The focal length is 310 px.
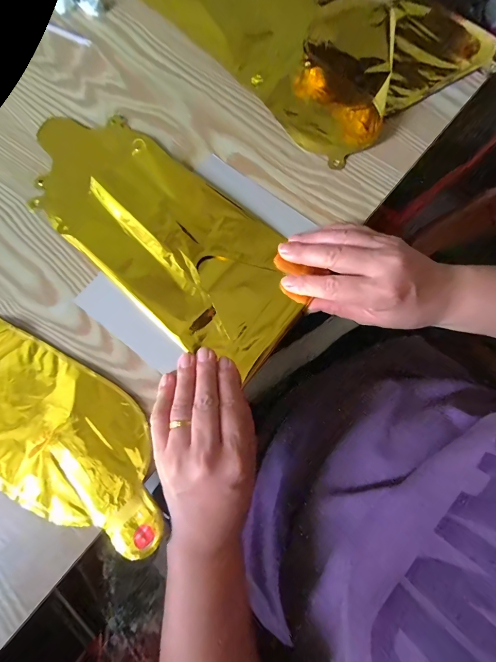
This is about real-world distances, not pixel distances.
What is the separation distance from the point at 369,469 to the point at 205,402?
6.21 inches

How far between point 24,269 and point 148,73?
24.1 cm

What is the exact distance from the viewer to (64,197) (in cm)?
28.8

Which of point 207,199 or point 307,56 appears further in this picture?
point 307,56

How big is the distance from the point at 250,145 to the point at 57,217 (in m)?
0.197

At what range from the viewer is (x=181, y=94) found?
318mm

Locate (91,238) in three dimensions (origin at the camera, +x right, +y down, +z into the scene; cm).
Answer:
(-14.3, -8.5, 27.8)

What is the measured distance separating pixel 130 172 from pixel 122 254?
8.1 cm

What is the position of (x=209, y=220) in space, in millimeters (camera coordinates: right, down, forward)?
(-36, -103, 284)

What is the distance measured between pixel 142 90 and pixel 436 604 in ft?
1.528

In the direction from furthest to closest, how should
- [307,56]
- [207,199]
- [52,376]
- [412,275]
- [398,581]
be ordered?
[307,56], [207,199], [52,376], [412,275], [398,581]

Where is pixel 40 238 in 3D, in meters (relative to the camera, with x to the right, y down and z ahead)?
(-0.193, -0.086, 0.284)

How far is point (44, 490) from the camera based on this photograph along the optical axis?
0.769ft

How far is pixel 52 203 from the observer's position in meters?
0.289

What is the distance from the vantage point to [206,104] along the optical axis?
315mm

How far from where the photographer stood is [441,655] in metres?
0.137

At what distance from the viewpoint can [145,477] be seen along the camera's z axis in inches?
9.20

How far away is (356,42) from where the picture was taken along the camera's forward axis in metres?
0.340

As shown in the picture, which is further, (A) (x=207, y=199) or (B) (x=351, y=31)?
(B) (x=351, y=31)

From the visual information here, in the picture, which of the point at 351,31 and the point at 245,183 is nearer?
the point at 245,183

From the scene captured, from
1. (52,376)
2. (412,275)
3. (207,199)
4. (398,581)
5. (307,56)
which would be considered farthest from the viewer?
(307,56)

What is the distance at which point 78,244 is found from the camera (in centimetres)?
27.8

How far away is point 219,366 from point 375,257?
0.146m
